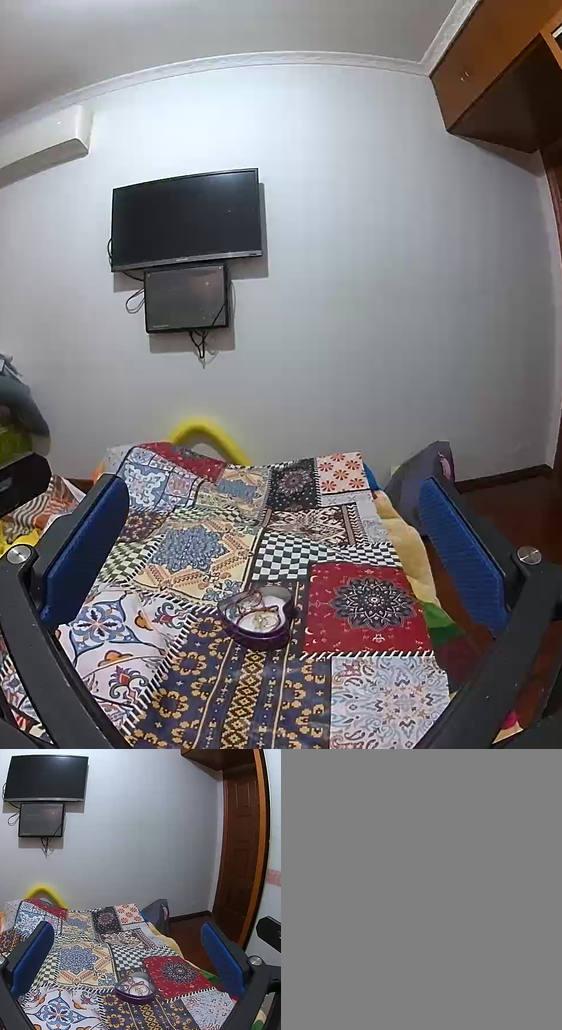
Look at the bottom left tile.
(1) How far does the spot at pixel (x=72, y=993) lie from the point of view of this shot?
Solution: The depth is 36.3 centimeters.
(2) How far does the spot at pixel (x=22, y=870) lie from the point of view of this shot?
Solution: The depth is 129.4 centimeters.
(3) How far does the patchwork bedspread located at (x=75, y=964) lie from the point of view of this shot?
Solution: The depth is 47.7 centimeters.
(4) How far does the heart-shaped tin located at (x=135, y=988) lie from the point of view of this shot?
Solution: The depth is 40.6 centimeters.
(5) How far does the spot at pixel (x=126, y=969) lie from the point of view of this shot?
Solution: The depth is 50.2 centimeters.
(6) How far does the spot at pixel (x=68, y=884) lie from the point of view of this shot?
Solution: The depth is 150.9 centimeters.
